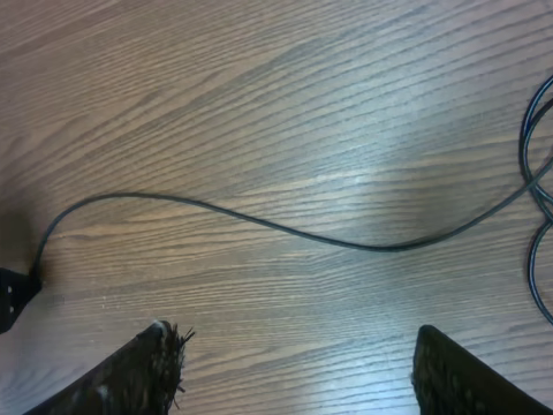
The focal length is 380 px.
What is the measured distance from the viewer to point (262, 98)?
1.156 feet

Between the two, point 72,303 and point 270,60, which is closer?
point 270,60

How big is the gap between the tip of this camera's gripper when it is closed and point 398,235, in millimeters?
261

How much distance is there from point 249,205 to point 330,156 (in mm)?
94

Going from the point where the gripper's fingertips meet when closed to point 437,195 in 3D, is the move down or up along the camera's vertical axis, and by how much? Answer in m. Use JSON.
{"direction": "up", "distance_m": 0.045}

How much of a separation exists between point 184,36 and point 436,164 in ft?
0.87

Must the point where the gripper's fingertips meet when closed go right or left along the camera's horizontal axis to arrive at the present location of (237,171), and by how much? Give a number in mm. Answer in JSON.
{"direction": "left", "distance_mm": 43}

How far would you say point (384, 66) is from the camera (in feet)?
1.03

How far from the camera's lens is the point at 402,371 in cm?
35.3

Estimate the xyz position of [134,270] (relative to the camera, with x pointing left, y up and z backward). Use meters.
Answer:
(0.158, -0.070, -0.430)

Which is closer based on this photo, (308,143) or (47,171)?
(308,143)

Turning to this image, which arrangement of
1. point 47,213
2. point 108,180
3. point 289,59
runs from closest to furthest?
point 289,59
point 108,180
point 47,213

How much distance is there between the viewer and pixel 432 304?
1.096ft

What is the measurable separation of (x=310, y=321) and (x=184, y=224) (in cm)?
16.4

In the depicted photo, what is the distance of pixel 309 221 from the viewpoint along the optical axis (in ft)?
1.17

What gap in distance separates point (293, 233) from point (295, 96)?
0.423ft

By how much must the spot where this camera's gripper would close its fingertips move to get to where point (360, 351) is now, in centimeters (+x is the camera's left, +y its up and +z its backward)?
(-7.6, -10.7, -26.8)

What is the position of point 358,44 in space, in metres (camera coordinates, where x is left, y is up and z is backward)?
(-0.072, 0.141, -0.318)

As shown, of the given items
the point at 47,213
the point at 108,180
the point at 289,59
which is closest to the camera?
the point at 289,59

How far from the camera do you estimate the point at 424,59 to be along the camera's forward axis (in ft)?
0.99

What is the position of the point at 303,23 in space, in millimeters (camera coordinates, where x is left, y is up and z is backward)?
(-25, 163, -330)

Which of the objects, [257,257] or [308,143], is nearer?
[308,143]

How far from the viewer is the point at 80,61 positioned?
0.41m

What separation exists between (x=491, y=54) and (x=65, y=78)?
42.2cm

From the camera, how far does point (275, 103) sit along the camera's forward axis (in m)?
0.35

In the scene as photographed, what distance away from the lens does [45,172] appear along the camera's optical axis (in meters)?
0.45

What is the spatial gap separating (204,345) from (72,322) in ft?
0.58
